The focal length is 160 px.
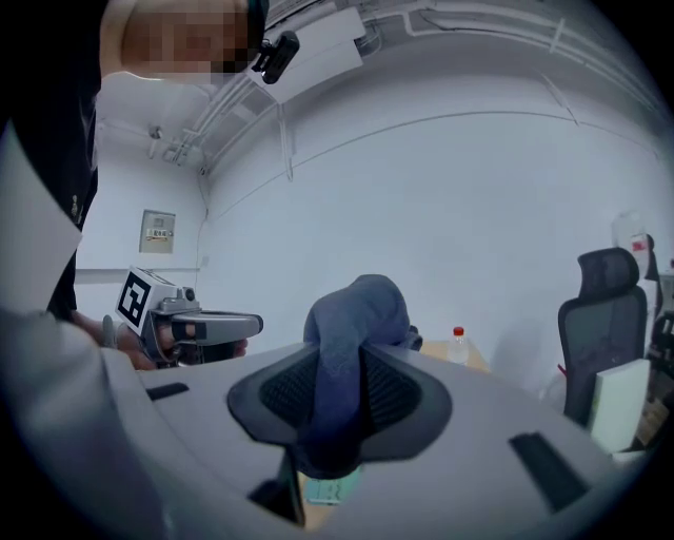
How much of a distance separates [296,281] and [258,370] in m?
1.126

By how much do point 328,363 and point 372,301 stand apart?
2.20 inches

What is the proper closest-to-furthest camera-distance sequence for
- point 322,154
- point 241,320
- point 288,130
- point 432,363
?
point 432,363 → point 241,320 → point 322,154 → point 288,130

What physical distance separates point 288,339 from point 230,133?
2.446m

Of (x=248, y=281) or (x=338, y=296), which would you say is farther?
(x=248, y=281)

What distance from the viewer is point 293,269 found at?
3.829 feet

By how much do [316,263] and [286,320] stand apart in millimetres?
525

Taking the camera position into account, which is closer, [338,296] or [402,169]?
[338,296]

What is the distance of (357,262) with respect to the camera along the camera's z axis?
3.157 ft

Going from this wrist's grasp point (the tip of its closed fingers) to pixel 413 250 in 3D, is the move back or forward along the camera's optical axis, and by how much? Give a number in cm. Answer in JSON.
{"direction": "forward", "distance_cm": 72.0}

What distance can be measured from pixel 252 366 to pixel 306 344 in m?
0.042

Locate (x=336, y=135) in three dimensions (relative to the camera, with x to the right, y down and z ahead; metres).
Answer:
(-0.031, -1.008, 1.027)

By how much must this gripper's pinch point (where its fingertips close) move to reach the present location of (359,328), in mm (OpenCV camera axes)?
(20, -9, 0)

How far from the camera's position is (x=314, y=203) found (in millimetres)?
1102

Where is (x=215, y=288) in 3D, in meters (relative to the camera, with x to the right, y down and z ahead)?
(-1.559, 0.281, 1.673)

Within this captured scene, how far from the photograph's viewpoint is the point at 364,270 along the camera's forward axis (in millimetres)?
942

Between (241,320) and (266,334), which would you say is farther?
(266,334)

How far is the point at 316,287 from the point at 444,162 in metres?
1.127

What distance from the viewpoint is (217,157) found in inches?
65.81

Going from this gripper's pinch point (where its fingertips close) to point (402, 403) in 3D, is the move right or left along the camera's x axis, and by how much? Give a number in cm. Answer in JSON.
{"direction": "right", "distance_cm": 3.8}

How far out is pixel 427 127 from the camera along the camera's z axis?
747 mm

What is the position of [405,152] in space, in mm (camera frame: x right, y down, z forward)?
(405, -702, 819)

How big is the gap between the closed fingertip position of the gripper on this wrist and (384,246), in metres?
0.847

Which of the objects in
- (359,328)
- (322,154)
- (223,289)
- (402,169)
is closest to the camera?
(359,328)

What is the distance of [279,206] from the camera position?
124.8cm

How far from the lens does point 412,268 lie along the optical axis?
2.717 ft

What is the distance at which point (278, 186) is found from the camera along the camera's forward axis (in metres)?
1.265
